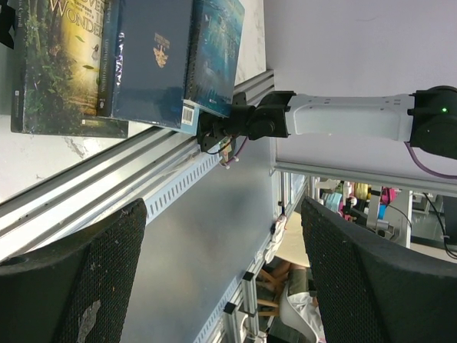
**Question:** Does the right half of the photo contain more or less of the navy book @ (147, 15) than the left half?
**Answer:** less

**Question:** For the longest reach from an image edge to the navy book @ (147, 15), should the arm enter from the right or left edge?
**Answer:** right

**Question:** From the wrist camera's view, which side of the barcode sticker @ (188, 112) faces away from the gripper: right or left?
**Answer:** left

